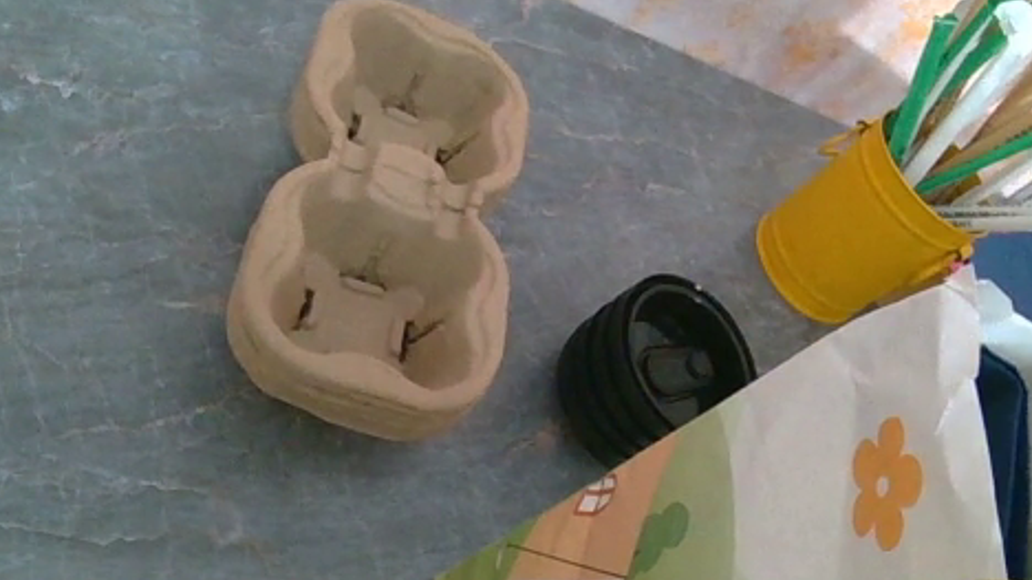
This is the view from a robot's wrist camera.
To grasp the carrier at (382,254), what opening width is needed?
(A) 15.8 inches (B) 7.8 inches (C) 3.9 inches
Answer: (C) 3.9 inches
Need to know the nearer one: the carrier at (382,254) or the yellow cup at (852,232).
(A) the yellow cup (B) the carrier
Answer: (B) the carrier
For the log: distance between the yellow cup at (852,232) and the carrier at (382,254)?
(A) 12.1 inches (B) 18.0 inches (C) 8.1 inches
Answer: (A) 12.1 inches
